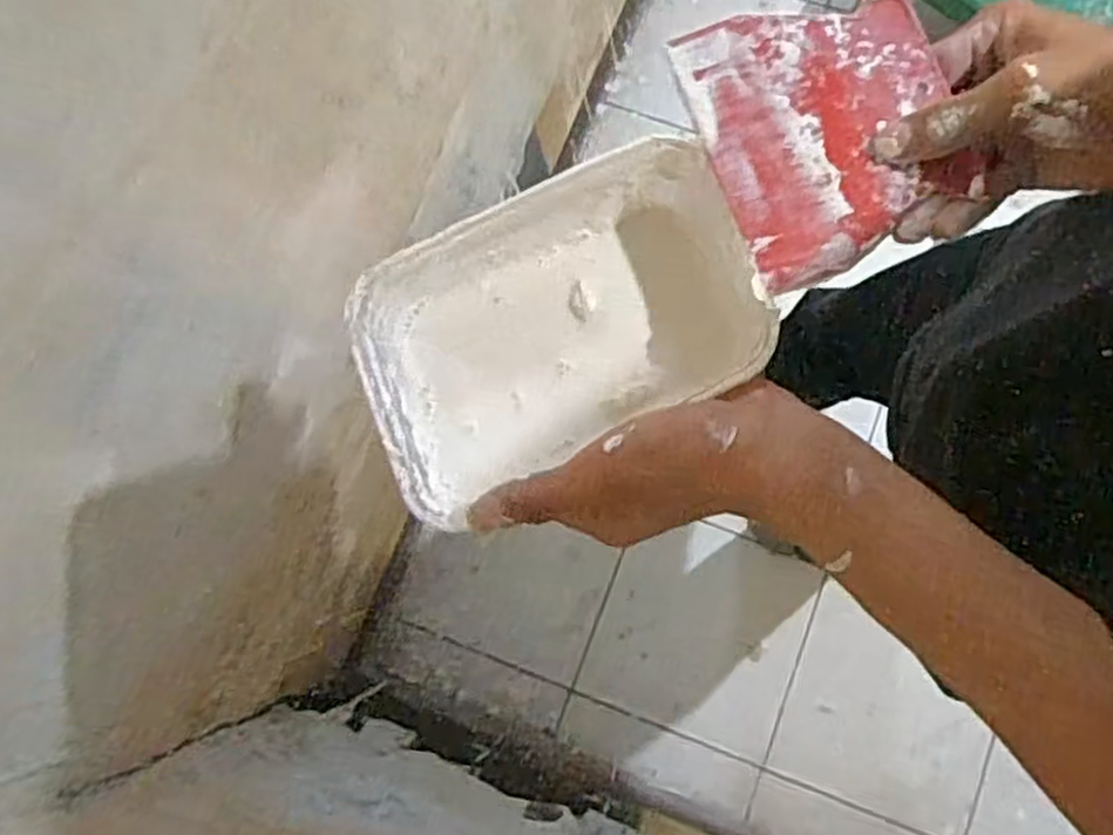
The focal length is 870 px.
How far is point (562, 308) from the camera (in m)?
0.353
